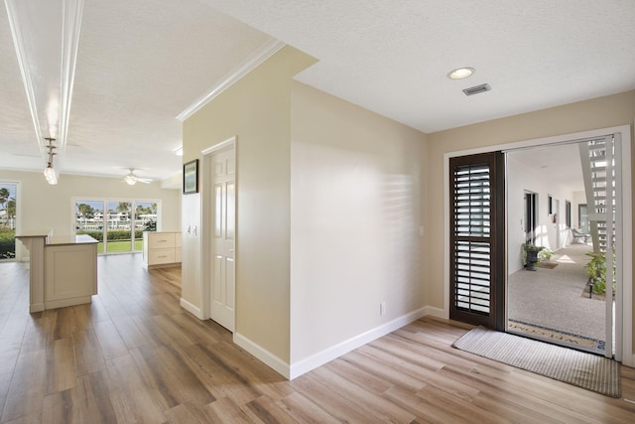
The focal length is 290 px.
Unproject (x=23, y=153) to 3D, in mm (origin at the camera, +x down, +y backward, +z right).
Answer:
(-1244, -6164, -6251)

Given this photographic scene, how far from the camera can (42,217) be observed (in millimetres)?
8367

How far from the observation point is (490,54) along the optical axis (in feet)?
6.45

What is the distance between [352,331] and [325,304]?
0.48m

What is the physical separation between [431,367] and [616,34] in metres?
2.64

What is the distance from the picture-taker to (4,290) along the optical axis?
506cm

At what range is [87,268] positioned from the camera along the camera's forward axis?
4.43 metres

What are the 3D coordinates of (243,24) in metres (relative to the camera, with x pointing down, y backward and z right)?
(-1.38, -2.13, -0.54)

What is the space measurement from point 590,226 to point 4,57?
230 inches

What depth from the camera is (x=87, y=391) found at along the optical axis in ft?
6.97

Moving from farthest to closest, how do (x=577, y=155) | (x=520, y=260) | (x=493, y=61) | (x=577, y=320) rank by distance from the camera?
(x=520, y=260)
(x=577, y=155)
(x=577, y=320)
(x=493, y=61)

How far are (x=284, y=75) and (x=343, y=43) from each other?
685 mm

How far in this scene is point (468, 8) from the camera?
5.04ft

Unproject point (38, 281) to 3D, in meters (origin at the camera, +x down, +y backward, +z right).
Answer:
(0.96, -4.00, -3.85)

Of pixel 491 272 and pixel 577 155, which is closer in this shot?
pixel 491 272

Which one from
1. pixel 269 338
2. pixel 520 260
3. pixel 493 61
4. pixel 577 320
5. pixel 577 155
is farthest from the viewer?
pixel 520 260

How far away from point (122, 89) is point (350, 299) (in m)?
3.29

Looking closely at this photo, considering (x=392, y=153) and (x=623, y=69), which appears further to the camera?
(x=392, y=153)

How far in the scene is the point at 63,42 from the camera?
1.72m

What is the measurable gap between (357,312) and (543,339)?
1991 millimetres

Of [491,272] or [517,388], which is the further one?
[491,272]

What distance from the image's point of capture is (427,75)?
228 centimetres

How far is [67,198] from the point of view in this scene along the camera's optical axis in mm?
8812
